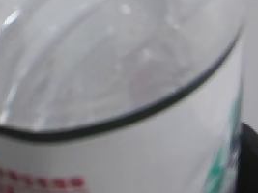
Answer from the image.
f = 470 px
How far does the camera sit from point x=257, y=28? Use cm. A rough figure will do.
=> 34 cm
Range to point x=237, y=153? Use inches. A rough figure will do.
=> 4 in
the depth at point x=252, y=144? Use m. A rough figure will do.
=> 0.10 m
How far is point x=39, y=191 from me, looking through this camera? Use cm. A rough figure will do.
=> 7 cm
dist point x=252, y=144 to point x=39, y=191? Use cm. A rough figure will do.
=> 5 cm
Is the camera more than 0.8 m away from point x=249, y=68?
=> no
